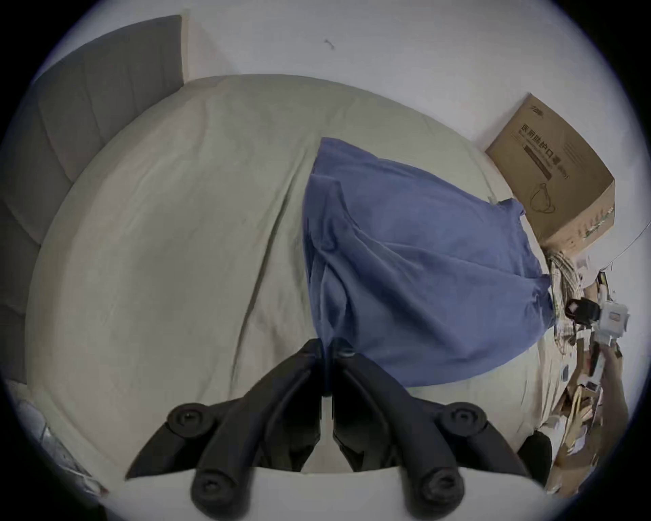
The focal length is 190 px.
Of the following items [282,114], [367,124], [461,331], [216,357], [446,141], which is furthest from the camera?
[446,141]

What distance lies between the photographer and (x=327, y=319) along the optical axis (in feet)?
0.560

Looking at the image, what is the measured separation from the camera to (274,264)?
177 mm

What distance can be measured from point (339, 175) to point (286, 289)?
0.568 feet

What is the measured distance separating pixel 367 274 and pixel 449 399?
7.70 inches

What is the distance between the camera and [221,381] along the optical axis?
4.82 inches

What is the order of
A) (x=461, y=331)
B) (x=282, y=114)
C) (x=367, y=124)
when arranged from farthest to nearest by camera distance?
(x=367, y=124)
(x=282, y=114)
(x=461, y=331)

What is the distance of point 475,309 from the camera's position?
217mm

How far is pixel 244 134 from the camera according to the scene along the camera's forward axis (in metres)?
0.256

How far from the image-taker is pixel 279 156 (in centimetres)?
24.5

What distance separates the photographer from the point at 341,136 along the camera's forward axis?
0.307 metres

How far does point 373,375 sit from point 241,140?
0.333 metres

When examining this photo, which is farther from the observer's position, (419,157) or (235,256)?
(419,157)

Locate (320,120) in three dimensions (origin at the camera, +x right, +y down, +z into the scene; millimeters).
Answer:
(-11, -285, 322)

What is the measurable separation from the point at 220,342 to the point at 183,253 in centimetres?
9.6

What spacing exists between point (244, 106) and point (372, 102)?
15.69 inches

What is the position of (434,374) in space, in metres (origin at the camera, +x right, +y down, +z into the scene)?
(0.128, 0.132, 0.178)

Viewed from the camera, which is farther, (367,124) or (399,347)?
(367,124)

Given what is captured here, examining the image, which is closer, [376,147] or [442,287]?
[442,287]

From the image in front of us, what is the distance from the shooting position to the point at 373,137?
1.102 ft

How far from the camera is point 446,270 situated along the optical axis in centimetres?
22.7

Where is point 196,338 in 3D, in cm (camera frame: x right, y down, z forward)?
(-11.0, 6.6, 13.1)

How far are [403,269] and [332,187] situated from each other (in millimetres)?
133
